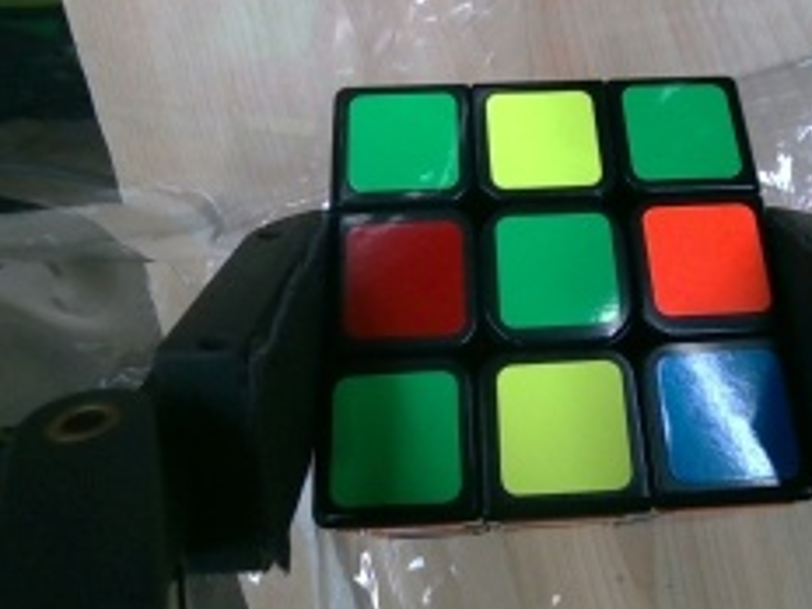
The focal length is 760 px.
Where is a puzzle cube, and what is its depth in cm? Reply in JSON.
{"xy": [547, 295], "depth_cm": 9.4}
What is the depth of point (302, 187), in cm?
23.0
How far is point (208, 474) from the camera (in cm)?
6.9
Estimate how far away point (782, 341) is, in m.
0.092
